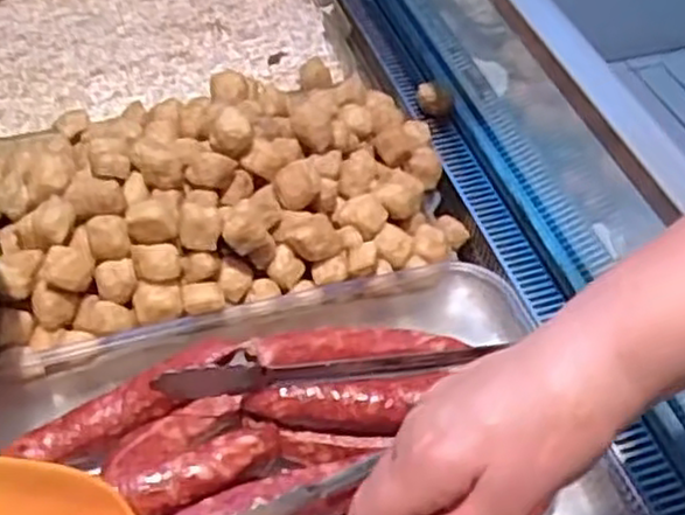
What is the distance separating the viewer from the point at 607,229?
28.41 inches

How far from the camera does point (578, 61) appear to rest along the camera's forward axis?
510 millimetres

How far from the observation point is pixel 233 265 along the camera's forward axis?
25.05 inches

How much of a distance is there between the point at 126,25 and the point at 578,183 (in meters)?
0.456

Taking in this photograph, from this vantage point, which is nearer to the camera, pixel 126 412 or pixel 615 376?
pixel 615 376

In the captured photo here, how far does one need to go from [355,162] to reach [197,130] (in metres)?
0.129

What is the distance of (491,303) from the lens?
26.09 inches

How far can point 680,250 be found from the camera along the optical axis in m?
0.371

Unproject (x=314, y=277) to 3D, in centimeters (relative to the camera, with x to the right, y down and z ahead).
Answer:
(-2.1, 1.5, 64.4)

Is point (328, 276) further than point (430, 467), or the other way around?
point (328, 276)

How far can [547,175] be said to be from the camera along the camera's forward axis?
0.735m

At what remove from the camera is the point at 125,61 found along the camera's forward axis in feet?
2.658

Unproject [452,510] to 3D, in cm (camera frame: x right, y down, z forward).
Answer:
(4.6, 10.7, 36.2)

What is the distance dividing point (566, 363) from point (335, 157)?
36.0cm

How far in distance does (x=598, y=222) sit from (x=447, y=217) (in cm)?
12.8

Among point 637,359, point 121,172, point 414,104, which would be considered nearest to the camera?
point 637,359

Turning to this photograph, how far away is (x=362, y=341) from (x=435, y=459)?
26.7 centimetres

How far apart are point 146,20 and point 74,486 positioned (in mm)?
518

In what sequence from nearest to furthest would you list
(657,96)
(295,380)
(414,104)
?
(295,380) < (414,104) < (657,96)

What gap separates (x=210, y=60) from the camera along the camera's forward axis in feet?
2.735

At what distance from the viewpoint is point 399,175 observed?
710mm

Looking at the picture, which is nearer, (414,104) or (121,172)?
(121,172)

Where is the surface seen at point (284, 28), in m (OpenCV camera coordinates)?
(-0.060, -0.234, 0.882)
